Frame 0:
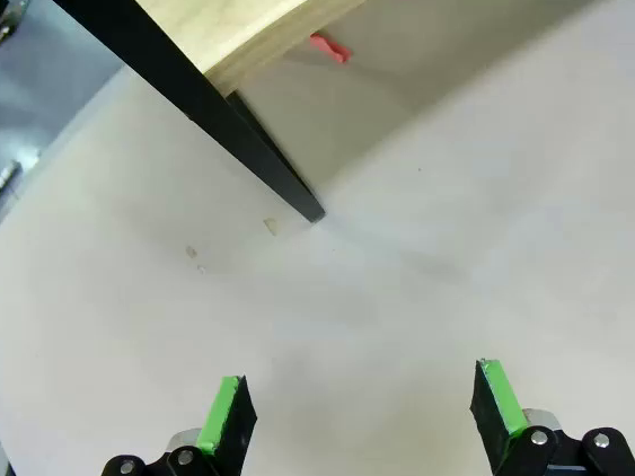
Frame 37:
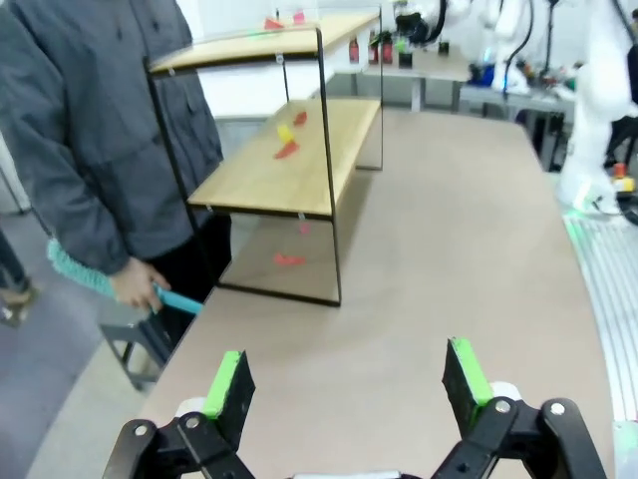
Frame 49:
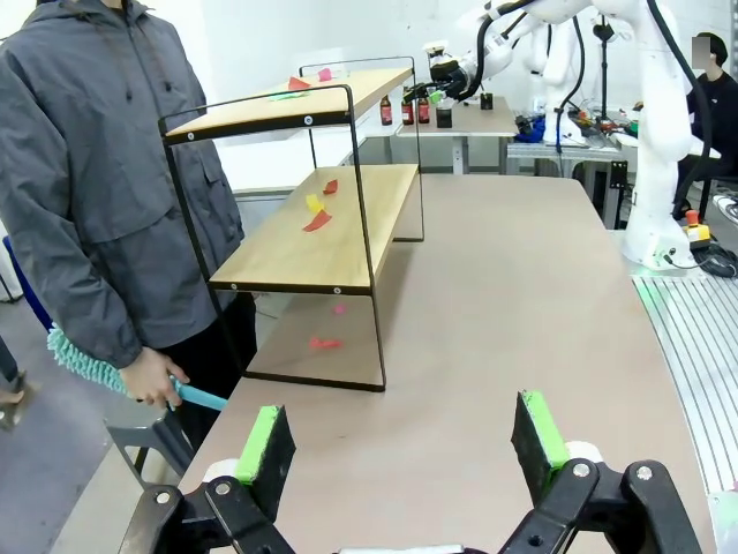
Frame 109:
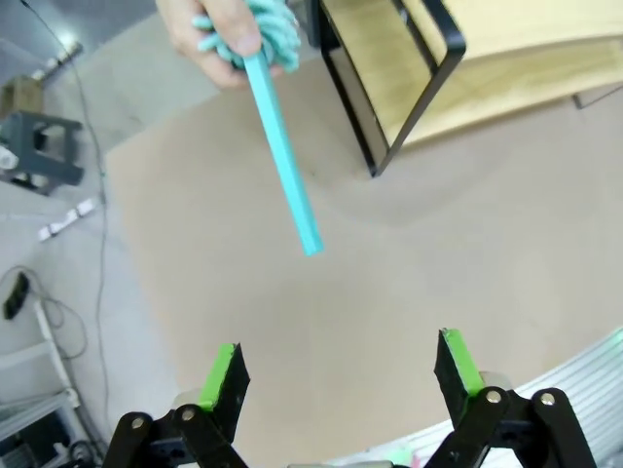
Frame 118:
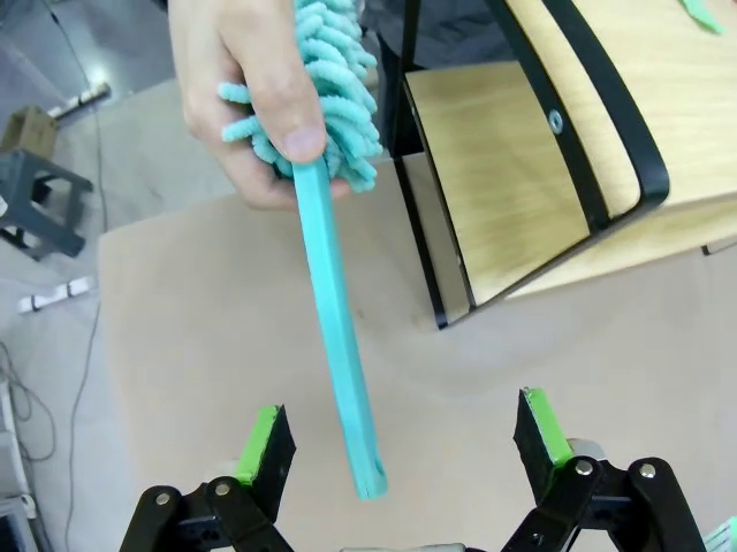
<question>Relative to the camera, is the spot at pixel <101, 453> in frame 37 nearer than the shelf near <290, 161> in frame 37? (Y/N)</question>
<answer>N</answer>
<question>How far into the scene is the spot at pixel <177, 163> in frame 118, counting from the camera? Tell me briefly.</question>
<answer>Approximately 149.9 centimeters.</answer>
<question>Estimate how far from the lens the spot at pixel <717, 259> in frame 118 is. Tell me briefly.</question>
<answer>Depth: 44.9 centimeters.</answer>
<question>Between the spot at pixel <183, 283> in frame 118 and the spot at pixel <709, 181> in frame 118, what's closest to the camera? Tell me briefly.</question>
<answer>Closer: the spot at pixel <709, 181> in frame 118</answer>
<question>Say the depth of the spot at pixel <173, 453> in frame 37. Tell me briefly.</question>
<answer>Looks like 8.6 centimeters.</answer>
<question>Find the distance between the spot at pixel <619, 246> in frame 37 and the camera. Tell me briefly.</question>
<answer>73.5 centimeters from the camera.</answer>
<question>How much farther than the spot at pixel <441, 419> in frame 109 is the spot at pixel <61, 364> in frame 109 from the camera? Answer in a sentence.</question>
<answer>The spot at pixel <61, 364> in frame 109 sits 95.5 centimeters further back.</answer>
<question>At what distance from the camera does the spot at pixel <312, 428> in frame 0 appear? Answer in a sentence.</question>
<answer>The spot at pixel <312, 428> in frame 0 sits about 23.4 centimeters away.</answer>
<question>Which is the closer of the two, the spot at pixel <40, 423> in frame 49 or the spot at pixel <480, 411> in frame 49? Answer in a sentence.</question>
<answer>The nearer one is the spot at pixel <480, 411> in frame 49.</answer>
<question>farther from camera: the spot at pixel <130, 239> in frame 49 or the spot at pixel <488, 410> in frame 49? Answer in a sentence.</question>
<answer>The spot at pixel <130, 239> in frame 49 is the more distant one.</answer>
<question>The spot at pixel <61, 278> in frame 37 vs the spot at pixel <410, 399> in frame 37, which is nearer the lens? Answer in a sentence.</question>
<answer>The nearer one is the spot at pixel <410, 399> in frame 37.</answer>
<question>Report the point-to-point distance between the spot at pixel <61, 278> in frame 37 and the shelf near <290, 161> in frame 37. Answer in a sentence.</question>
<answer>That's roughly 205.6 centimeters.</answer>
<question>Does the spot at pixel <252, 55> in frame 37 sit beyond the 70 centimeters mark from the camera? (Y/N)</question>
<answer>N</answer>
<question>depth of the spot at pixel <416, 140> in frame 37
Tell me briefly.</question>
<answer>90.8 centimeters.</answer>
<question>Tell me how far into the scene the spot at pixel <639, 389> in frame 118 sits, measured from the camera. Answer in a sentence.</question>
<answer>That's 41.9 centimeters.</answer>
